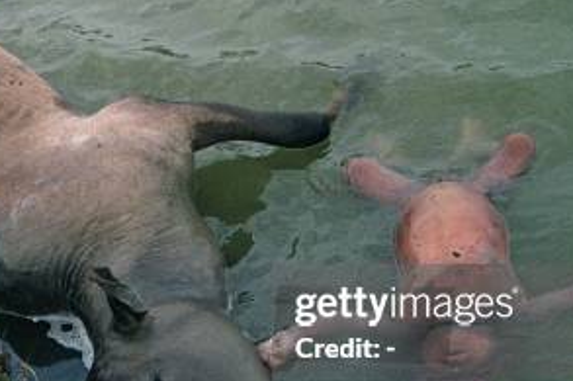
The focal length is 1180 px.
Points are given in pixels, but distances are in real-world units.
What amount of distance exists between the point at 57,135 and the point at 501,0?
3063 millimetres

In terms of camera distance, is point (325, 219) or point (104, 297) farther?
point (325, 219)

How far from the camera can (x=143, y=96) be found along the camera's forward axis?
260 inches

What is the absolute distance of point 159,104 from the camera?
644 cm

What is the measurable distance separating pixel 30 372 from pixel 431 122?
106 inches

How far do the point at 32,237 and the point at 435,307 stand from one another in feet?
6.48

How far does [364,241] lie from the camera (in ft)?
19.9

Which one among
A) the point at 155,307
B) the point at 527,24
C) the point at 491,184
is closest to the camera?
the point at 155,307

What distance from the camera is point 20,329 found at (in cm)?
589

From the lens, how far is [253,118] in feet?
21.4

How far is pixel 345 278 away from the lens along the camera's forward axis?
5.84m

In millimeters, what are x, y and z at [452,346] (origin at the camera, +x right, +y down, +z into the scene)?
(725, 687, 5295)

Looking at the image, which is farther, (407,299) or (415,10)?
(415,10)

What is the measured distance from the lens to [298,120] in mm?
6580

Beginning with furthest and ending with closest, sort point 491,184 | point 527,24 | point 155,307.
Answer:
point 527,24, point 491,184, point 155,307

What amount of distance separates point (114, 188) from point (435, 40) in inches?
98.6

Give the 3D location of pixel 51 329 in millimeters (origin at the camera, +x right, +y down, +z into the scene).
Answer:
(-1177, 699, 5860)

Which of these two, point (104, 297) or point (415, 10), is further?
point (415, 10)

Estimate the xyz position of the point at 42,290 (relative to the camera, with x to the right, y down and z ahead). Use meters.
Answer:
(-1.20, 0.49, 5.75)

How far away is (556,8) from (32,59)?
339cm

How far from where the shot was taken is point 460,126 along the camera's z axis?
6709 mm

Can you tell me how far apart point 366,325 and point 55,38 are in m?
3.62

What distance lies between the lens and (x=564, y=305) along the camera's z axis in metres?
5.50
